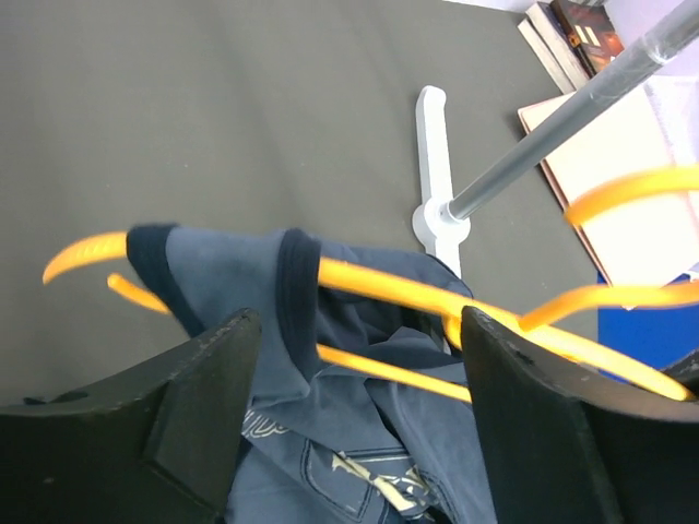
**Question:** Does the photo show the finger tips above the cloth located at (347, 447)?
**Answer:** yes

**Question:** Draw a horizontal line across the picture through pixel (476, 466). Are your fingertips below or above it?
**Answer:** above

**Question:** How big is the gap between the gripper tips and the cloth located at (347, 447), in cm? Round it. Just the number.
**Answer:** 16

